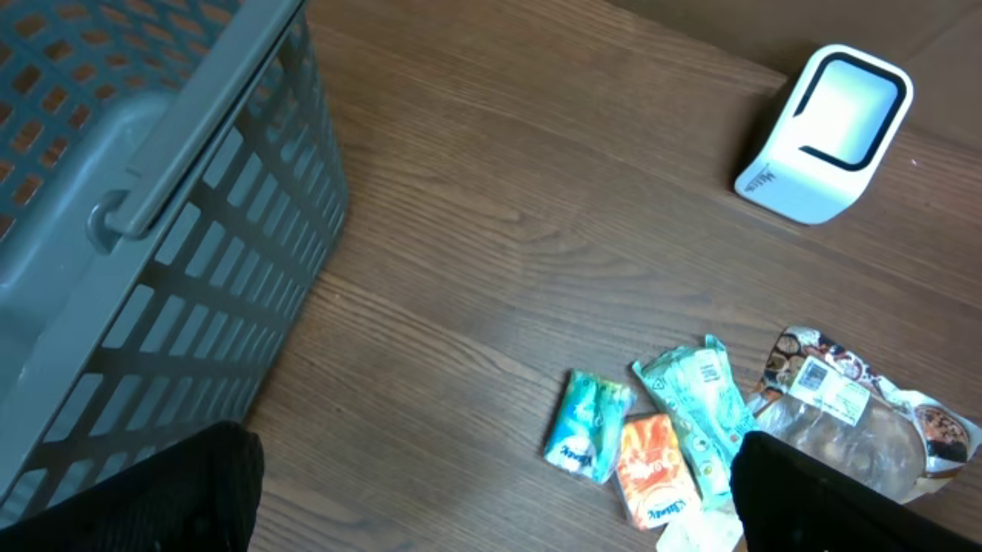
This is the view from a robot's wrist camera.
Q1. In which lateral direction, left or right, does the orange packet sit relative to the gripper?
1. left
2. right
A1. 2

Q2. In which lateral direction, left or right, does the white barcode scanner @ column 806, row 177 sit relative to the gripper?
1. left
2. right
A2. 2

Q3. In which lateral direction, left or right, does the grey slatted basket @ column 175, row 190 sit relative to the gripper?
1. right
2. left
A3. 2

Q4. According to the camera on the gripper, do we move up or down to point at the grey slatted basket?
1. down
2. up
A4. 2

Q5. wrist view, how much up or down to line the jaws with the orange packet?
1. 23.2 centimetres up
2. 23.2 centimetres down
A5. 2

Q6. if the hand moves 9 centimetres straight ahead, does it still fall short of the orange packet
1. No
2. Yes
A6. 2

